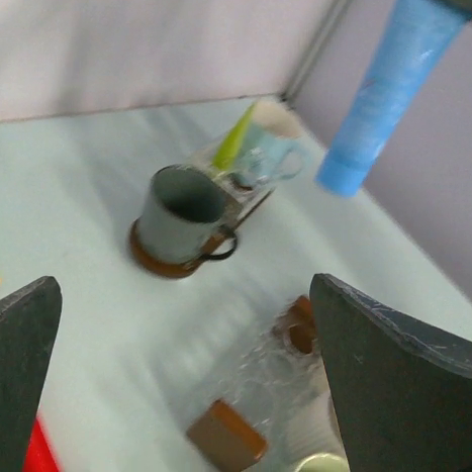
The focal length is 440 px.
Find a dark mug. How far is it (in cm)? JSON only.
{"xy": [187, 199], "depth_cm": 54.1}
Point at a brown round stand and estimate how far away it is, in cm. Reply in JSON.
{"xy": [169, 270], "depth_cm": 52.6}
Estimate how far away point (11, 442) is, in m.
0.108
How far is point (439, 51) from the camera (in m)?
0.241
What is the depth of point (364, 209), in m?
0.787
